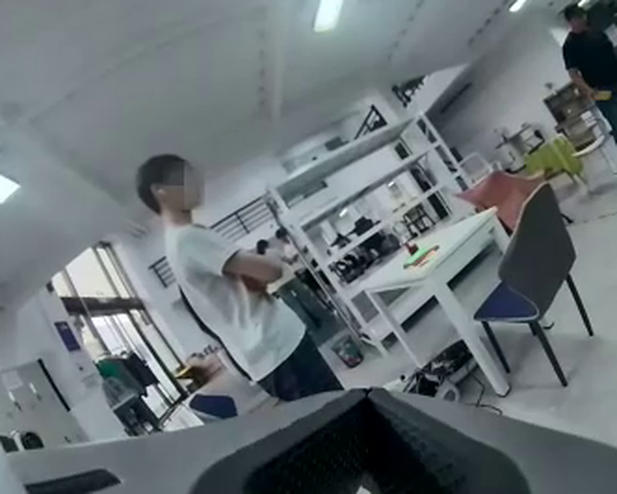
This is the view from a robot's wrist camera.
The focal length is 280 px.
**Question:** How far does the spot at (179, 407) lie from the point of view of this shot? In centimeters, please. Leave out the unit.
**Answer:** 415.1

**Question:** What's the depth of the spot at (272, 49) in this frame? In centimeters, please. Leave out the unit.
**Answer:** 214.2

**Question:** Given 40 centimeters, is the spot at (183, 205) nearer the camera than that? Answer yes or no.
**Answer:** no

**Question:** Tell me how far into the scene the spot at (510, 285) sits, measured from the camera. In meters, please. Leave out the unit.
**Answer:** 0.781

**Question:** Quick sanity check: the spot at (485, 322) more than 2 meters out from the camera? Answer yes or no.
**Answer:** no

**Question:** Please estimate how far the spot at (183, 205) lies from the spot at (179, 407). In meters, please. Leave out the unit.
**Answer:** 4.539

